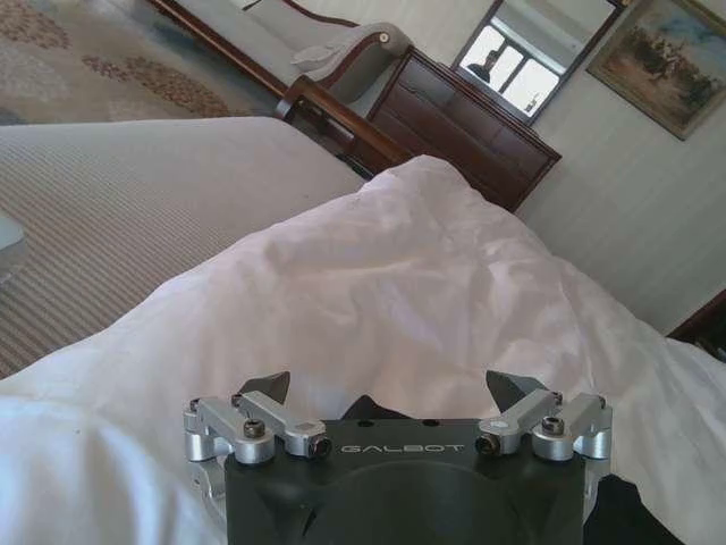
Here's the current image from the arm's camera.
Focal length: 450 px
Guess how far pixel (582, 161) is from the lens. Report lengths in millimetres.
3157

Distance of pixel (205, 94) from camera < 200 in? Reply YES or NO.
YES

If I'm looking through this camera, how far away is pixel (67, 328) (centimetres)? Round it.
45

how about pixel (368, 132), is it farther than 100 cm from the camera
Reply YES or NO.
YES

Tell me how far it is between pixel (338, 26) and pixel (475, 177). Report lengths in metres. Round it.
1.48

